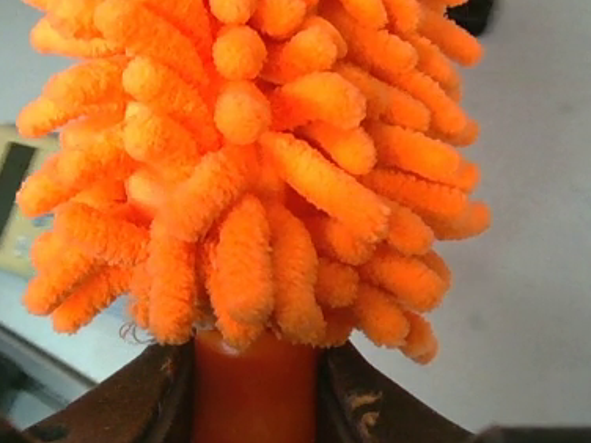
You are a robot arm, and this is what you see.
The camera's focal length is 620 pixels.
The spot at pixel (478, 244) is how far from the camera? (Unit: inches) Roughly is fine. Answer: Close to 11 inches.
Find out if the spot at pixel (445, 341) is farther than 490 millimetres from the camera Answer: No
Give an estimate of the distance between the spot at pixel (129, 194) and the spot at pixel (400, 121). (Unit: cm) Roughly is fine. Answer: About 5 centimetres.
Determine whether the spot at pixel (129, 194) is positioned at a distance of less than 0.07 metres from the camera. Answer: No
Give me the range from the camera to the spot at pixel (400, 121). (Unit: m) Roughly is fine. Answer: Close to 0.12 metres.
